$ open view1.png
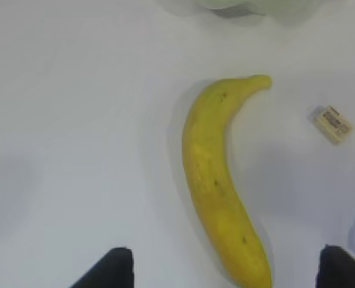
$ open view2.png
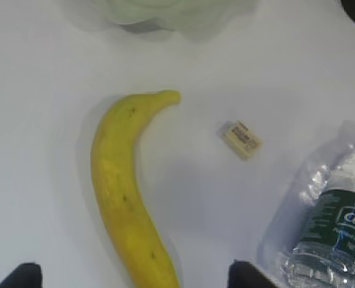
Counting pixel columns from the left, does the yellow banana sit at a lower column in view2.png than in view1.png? Yes
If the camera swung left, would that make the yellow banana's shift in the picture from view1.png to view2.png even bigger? No
